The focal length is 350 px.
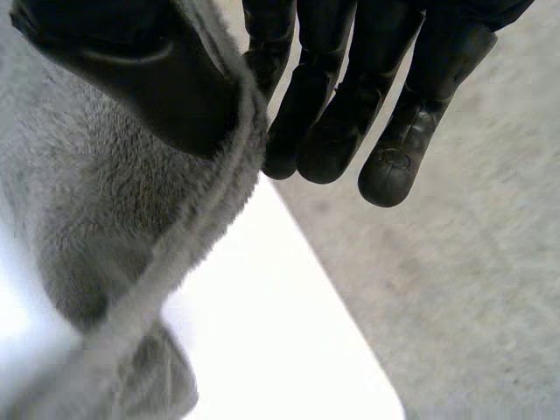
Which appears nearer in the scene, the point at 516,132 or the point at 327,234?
the point at 516,132

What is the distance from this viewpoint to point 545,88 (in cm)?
51.3

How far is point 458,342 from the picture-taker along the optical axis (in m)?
0.619

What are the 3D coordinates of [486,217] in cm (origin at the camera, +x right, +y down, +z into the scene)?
(35.1, 1.7, 57.4)

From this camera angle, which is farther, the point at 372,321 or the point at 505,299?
the point at 372,321

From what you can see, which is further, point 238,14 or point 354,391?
point 238,14

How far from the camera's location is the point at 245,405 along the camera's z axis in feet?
1.314

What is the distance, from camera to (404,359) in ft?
2.203

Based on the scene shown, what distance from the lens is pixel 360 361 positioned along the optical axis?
0.644 metres

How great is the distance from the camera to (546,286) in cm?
54.4

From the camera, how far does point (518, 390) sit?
58.1cm

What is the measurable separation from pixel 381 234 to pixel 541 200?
25.6cm

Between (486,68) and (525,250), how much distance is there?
0.299m

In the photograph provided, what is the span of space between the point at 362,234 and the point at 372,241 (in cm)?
2.2

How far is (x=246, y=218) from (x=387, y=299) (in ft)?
1.053

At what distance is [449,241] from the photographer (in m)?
0.607

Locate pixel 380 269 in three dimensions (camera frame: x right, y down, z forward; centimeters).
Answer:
(20.2, 12.3, 67.4)

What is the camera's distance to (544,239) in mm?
536

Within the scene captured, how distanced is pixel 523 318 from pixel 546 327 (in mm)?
31

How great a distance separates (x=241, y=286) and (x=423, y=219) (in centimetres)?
35.2

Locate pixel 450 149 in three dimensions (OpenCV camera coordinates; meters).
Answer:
(0.297, -0.099, 0.589)
